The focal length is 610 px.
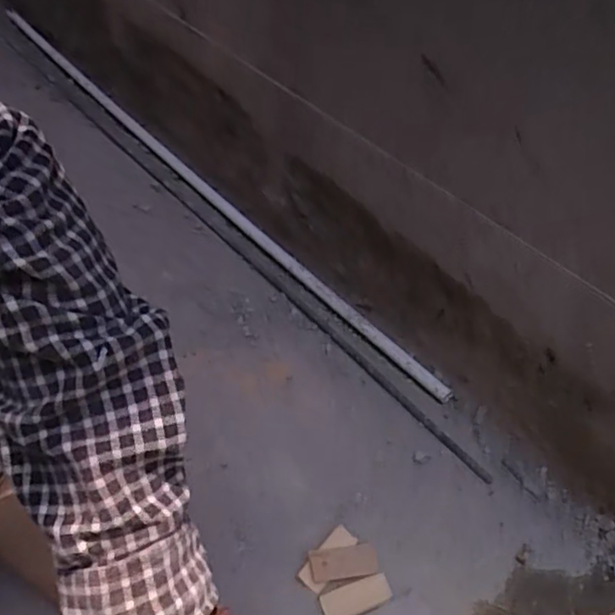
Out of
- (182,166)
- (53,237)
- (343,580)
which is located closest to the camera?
(53,237)

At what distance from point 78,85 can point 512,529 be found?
99.6cm

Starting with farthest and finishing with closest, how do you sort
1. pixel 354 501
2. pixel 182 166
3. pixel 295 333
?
pixel 182 166, pixel 295 333, pixel 354 501

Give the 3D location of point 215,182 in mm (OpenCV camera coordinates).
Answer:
(-130, -177, 864)

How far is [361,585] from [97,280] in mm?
371

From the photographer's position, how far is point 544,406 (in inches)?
23.37

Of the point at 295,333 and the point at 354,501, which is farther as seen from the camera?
the point at 295,333

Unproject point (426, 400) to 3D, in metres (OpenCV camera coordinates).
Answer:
(0.133, 0.103, 0.672)

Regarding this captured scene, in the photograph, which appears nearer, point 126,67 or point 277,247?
point 277,247

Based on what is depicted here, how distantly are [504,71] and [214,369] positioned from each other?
434 millimetres

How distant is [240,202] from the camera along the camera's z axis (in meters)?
0.849

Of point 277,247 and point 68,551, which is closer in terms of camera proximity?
point 68,551

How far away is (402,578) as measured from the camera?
52.6 centimetres

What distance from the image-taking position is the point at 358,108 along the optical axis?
0.736m

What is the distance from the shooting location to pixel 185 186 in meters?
0.899

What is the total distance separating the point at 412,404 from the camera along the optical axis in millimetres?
665

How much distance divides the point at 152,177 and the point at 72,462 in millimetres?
709

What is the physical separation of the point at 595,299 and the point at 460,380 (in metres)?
0.249

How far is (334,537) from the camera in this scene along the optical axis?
54.7cm

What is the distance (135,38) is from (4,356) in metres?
0.729

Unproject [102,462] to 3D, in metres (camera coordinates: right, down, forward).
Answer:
(-0.094, 0.071, 0.279)

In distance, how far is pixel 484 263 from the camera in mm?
535

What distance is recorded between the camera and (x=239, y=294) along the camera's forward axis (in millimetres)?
763
